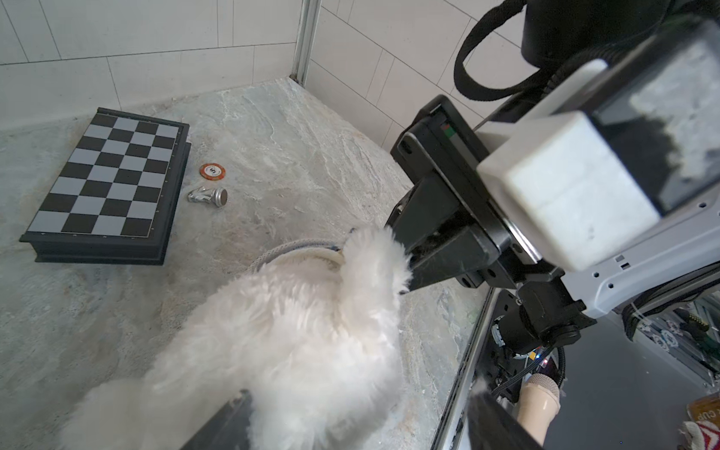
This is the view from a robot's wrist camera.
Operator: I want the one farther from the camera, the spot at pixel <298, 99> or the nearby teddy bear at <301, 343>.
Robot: spot at pixel <298, 99>
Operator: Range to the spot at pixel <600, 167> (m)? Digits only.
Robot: 0.063
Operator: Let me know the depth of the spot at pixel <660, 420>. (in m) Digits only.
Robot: 0.504
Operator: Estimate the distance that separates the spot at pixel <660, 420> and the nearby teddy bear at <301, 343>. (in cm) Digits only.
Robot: 75.3
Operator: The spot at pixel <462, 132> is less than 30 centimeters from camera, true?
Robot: Yes.
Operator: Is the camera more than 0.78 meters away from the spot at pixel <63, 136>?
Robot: No.
